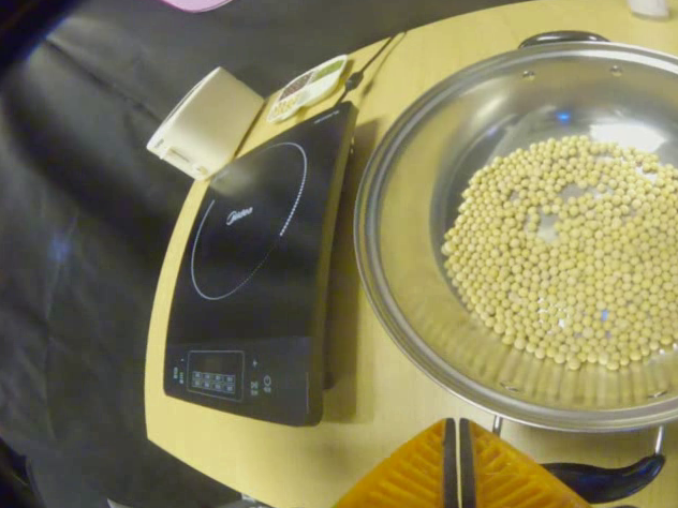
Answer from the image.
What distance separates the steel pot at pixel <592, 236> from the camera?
7.1 in

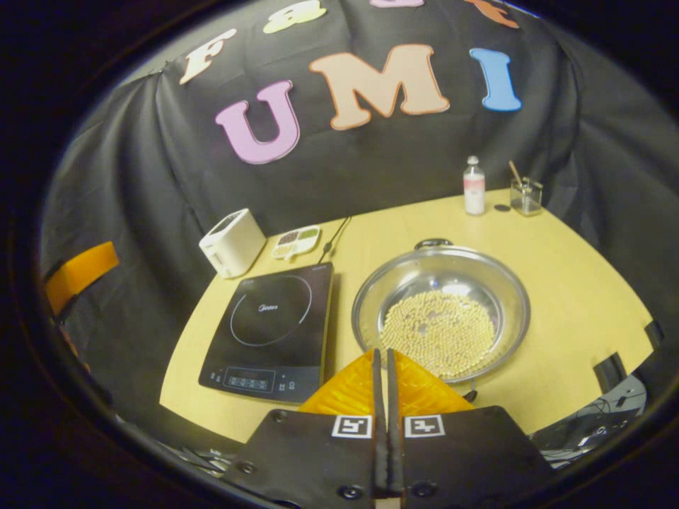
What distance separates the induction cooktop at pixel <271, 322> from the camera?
15.8 in

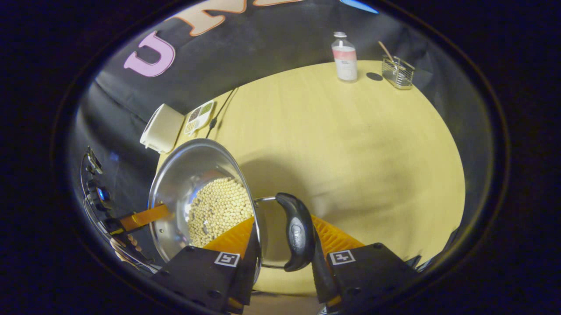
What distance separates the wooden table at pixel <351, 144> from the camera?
10.4 in

